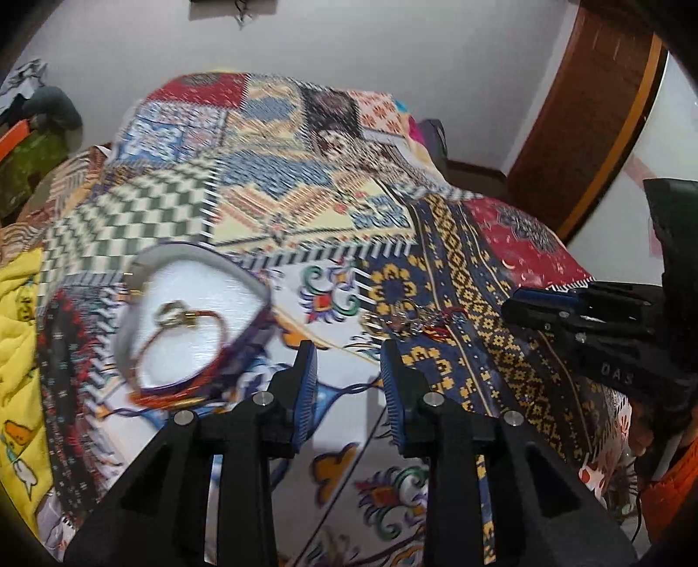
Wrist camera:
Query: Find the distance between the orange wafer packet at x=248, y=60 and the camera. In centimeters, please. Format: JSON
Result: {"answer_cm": null}
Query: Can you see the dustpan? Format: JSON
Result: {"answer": false}
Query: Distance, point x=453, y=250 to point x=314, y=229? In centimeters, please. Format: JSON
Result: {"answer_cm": 13.2}
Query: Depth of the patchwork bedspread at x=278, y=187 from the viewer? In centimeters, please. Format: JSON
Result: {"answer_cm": 21.8}
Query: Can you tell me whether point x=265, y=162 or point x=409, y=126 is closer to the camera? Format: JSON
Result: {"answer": "point x=265, y=162"}
